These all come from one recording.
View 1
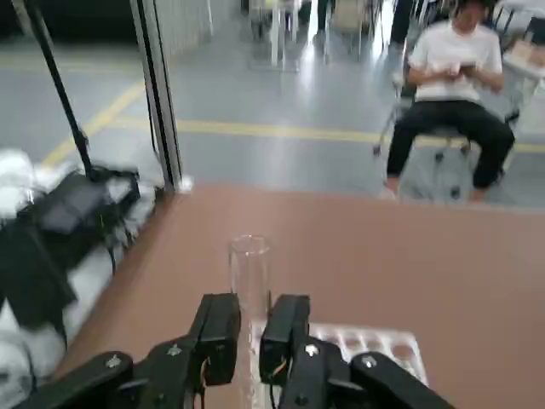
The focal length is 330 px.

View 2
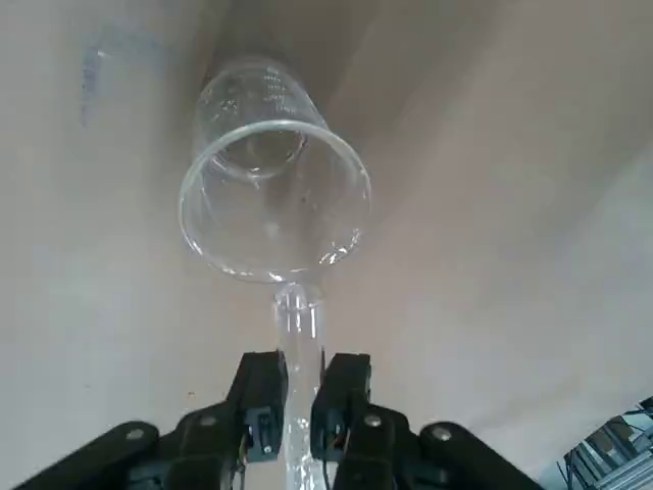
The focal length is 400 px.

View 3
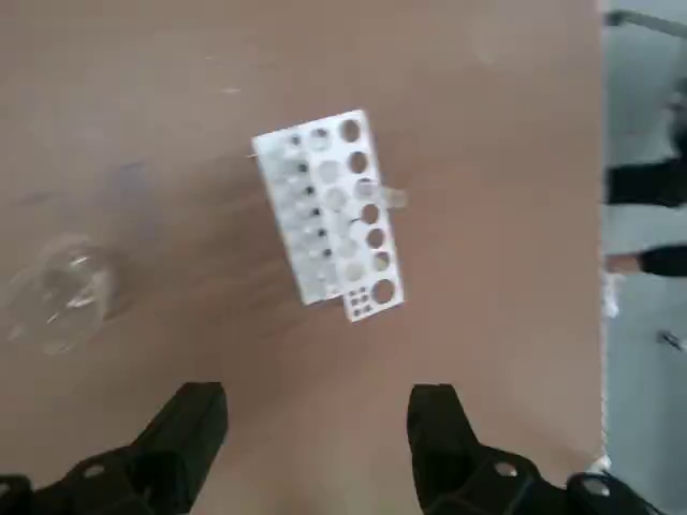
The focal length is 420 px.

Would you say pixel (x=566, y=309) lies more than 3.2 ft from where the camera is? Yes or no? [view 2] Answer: No.
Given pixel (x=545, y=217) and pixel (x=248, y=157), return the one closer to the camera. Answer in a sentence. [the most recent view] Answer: In the comparison between pixel (x=545, y=217) and pixel (x=248, y=157), the closer to the camera is pixel (x=248, y=157).
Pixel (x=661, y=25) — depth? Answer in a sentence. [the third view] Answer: From the lens, pixel (x=661, y=25) is about 5.5 ft away.
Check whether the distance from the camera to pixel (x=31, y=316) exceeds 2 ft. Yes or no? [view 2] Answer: No.
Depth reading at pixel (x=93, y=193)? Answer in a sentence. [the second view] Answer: The picture puts pixel (x=93, y=193) at a depth of 0.8 ft.
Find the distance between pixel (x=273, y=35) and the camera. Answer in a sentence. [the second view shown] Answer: The depth of pixel (x=273, y=35) is 0.7 ft.
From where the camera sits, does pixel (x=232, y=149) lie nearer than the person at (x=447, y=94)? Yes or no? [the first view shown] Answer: No.
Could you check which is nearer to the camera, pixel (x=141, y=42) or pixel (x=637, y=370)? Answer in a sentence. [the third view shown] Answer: In the depth comparison of pixel (x=141, y=42) and pixel (x=637, y=370), the closer one is pixel (x=141, y=42).
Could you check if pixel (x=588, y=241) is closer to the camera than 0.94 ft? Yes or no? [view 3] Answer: No.
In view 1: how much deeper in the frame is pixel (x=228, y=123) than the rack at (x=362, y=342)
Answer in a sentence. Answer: Depth-wise, pixel (x=228, y=123) exceeds the rack at (x=362, y=342) by 8.5 ft.
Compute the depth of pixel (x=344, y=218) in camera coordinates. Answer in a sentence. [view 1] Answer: Relative to the camera, pixel (x=344, y=218) sits at a depth of 2.6 ft.
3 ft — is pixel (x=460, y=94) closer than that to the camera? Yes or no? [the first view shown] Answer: No.
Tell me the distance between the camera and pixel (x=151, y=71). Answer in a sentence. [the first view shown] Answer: The camera's distance to pixel (x=151, y=71) comes out to 2.2 ft.
